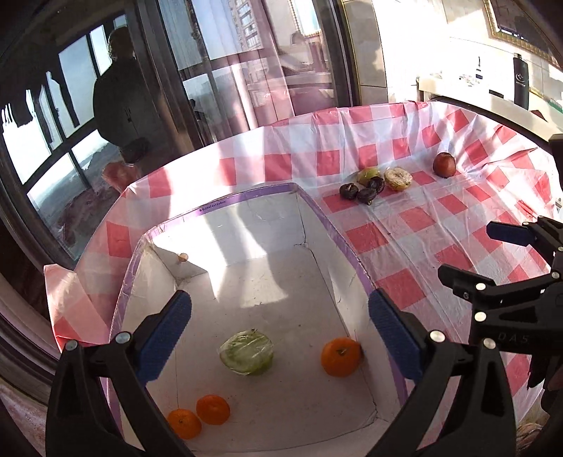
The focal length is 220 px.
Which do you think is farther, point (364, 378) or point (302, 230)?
point (302, 230)

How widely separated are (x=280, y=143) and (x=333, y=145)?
0.115m

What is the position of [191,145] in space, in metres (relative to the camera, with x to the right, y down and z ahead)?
(-0.177, -0.170, 0.380)

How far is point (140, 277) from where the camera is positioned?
9.77 inches

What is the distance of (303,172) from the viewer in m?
0.435

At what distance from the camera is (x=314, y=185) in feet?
1.494

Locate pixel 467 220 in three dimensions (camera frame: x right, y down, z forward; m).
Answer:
(0.362, -0.022, 0.305)

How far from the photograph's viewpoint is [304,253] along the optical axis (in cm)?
34.3

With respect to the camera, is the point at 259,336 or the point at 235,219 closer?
the point at 259,336

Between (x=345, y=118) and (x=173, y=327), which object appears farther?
(x=345, y=118)

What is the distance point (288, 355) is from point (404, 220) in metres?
0.297

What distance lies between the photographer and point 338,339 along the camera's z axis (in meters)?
0.206

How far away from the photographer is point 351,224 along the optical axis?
1.215 feet

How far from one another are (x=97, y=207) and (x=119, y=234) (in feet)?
5.800

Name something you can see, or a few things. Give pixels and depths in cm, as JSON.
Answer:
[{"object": "plastic-wrapped green fruit", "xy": [247, 352], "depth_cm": 21.4}]

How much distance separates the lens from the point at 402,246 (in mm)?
310

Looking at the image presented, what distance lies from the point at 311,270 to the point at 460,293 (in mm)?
226

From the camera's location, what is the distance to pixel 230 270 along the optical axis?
1.147 ft
